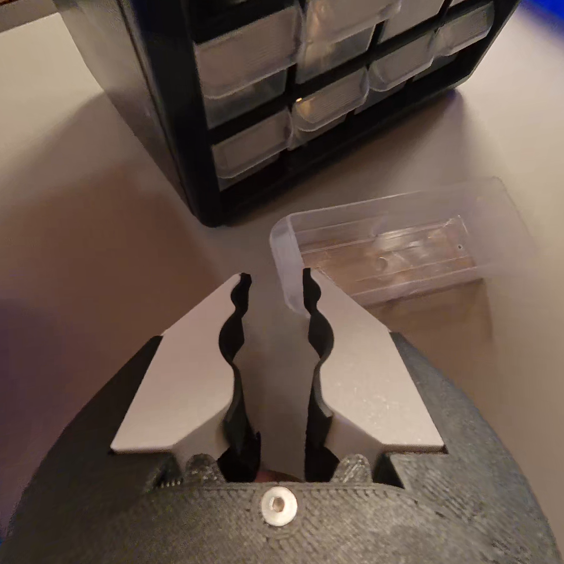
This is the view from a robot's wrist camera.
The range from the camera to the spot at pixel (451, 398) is 72 mm.
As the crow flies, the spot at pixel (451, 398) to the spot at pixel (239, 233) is 169 mm.
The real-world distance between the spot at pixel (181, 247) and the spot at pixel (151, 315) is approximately 51 mm.
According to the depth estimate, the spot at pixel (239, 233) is 212 mm from the camera.
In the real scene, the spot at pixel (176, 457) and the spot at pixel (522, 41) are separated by 448 mm, point to point.
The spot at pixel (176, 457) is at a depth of 60 mm.
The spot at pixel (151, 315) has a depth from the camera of 185 mm.
